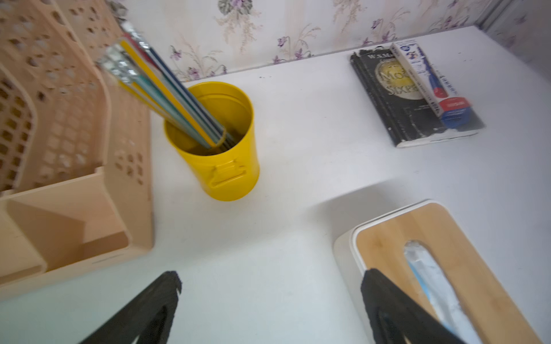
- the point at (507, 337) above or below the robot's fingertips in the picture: below
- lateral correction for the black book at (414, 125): right by 0.23 m
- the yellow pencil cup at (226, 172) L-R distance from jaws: left by 0.05 m
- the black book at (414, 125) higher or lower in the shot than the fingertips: higher
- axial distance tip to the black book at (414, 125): 0.25 m
